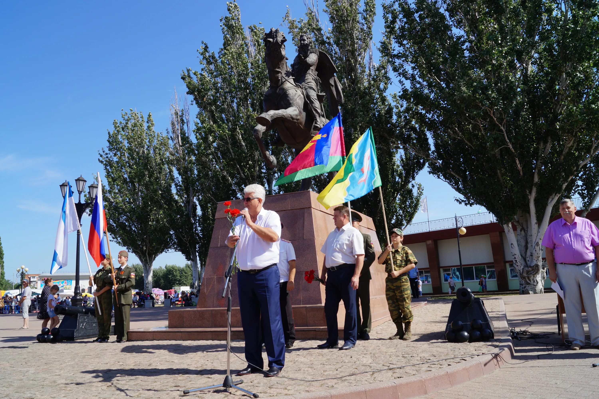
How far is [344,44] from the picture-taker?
21.8 metres

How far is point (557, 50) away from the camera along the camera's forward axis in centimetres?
1636

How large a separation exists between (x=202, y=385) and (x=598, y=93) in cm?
1725

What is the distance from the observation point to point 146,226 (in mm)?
29344

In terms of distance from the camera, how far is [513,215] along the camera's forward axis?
18.6m

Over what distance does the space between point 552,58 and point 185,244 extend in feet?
69.7

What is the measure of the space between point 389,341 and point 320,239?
2146mm

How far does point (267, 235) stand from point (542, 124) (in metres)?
16.4

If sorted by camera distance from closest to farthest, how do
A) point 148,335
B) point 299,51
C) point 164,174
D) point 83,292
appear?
point 148,335
point 299,51
point 164,174
point 83,292

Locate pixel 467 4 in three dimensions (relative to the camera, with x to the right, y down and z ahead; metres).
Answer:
(7.16, -8.30, 18.34)

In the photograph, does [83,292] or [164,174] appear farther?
[83,292]

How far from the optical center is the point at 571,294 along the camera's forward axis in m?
5.06

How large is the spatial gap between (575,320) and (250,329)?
373cm

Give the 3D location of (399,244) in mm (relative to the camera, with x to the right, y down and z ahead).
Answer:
(1470, 661, 6328)

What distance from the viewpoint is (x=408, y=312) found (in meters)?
5.98

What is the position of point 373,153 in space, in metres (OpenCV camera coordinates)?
(1.07, -0.67, 6.23)

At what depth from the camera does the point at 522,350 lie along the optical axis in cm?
512

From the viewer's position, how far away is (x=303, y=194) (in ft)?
24.7

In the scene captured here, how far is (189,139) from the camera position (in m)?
24.0

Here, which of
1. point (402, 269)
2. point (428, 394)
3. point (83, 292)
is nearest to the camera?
point (428, 394)

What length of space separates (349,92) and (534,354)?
18.2 metres

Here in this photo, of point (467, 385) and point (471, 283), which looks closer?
point (467, 385)

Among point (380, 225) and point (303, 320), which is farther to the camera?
point (380, 225)
